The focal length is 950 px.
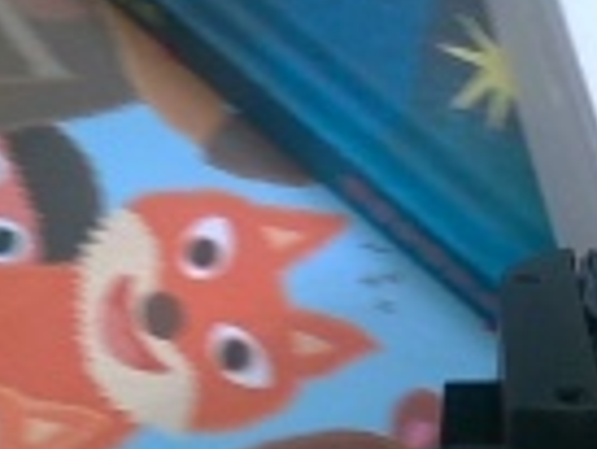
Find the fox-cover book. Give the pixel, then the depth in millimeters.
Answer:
[67, 363], 108 millimeters

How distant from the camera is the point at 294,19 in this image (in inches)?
4.86

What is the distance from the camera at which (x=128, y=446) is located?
0.343ft

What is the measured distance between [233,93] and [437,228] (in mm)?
31

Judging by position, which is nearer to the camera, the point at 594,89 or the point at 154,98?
the point at 594,89

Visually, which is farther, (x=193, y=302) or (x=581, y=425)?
(x=193, y=302)

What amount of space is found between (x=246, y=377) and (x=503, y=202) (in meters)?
0.038

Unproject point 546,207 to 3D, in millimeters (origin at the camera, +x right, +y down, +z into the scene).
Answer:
(30, -2, 112)

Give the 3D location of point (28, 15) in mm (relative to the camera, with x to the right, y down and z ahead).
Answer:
(-32, -25, 127)

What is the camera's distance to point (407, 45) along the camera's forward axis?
0.407 feet

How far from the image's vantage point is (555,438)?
7.2cm

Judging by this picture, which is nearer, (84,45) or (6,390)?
(6,390)

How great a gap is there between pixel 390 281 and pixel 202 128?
1.18 inches

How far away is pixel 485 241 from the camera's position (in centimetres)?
11.3

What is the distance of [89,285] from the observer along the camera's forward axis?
112 millimetres

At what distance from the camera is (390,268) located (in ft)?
0.388

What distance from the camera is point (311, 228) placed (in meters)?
0.119
